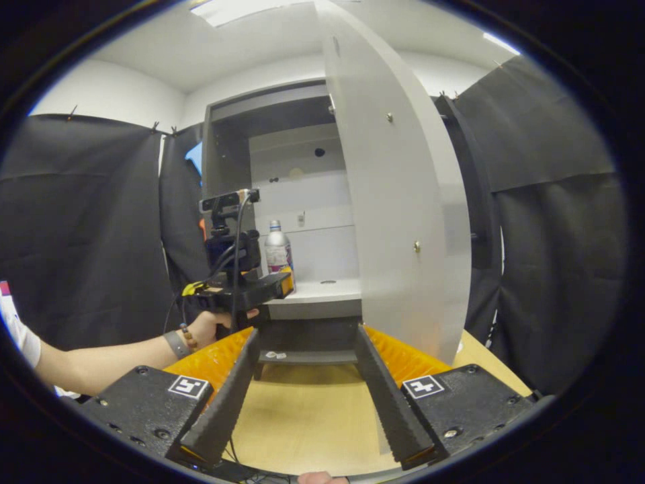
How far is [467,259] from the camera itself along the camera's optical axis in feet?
0.260

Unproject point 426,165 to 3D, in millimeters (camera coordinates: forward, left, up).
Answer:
(84, -48, 40)

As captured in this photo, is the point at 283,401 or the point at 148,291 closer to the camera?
the point at 283,401

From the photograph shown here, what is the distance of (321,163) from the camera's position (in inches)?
25.64

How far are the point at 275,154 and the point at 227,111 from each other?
247mm

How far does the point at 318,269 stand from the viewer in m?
0.660

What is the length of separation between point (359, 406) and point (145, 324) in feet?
3.065

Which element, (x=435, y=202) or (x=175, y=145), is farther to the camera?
(x=175, y=145)

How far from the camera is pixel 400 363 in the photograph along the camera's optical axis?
90 mm

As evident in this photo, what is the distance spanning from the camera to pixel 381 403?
0.072 m

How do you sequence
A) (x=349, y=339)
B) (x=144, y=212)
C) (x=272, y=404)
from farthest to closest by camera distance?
(x=144, y=212) → (x=349, y=339) → (x=272, y=404)

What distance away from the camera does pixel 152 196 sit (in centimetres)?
80.9

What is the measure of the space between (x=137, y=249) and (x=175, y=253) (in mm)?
208

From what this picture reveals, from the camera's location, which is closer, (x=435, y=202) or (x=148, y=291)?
(x=435, y=202)

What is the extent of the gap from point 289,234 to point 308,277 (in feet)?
0.532

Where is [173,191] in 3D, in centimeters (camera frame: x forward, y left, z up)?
(87.8, 75.5, 30.2)

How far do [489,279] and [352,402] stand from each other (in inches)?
37.63

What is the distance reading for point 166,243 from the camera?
2.870ft

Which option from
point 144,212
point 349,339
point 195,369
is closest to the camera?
point 195,369

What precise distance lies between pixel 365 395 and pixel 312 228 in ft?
1.868

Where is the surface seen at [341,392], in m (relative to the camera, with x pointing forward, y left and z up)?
(0.427, -0.059, -0.441)

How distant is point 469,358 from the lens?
43.9 centimetres

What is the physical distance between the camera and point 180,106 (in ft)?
3.260
